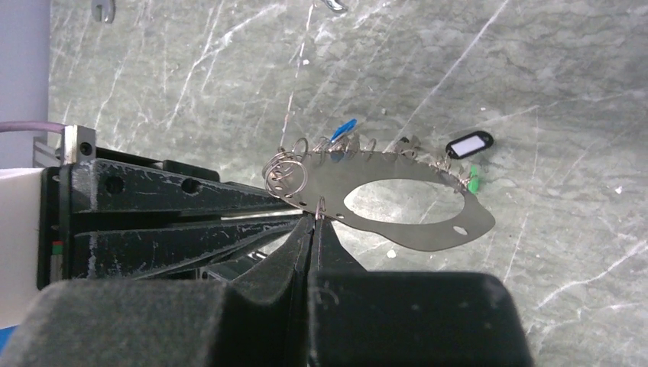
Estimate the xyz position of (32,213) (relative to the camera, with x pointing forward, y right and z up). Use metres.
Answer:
(0.129, -0.117, -0.012)

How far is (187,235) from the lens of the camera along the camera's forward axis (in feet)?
0.50

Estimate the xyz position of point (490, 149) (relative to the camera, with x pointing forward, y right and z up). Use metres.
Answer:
(0.325, 0.158, 0.032)

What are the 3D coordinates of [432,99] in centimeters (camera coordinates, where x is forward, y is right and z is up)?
(34.0, 10.5, 8.5)

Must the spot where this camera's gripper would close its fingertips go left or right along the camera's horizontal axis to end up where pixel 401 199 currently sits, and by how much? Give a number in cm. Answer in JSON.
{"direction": "right", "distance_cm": 8.5}

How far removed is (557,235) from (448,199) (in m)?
0.10

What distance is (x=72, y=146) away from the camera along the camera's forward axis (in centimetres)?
14.1

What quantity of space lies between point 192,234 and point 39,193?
0.06m

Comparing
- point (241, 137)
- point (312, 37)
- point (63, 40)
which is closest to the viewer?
point (312, 37)

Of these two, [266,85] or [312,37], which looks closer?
[312,37]

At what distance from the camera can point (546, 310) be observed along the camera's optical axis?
1.065 feet

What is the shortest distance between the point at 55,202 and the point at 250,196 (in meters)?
0.08

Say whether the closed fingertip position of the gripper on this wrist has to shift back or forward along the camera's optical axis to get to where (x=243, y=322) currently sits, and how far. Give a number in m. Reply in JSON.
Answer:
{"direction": "back", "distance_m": 0.109}

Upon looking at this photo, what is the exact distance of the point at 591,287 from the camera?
30.7 cm

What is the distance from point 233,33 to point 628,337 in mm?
534

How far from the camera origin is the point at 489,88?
318 mm

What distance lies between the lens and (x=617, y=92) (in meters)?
0.28

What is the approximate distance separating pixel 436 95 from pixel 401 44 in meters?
0.07

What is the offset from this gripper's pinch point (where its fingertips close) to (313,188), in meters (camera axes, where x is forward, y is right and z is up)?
(0.038, -0.003, 0.015)

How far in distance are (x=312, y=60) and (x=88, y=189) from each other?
30.5 centimetres

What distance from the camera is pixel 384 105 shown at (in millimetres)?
360

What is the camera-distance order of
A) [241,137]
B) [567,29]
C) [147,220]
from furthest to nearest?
1. [241,137]
2. [567,29]
3. [147,220]

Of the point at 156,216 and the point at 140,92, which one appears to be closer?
the point at 156,216

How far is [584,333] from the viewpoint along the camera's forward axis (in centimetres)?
31.5

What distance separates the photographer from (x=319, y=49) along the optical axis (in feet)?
1.25

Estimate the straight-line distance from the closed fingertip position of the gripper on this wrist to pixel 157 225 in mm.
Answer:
73

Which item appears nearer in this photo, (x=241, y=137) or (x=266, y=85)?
(x=266, y=85)
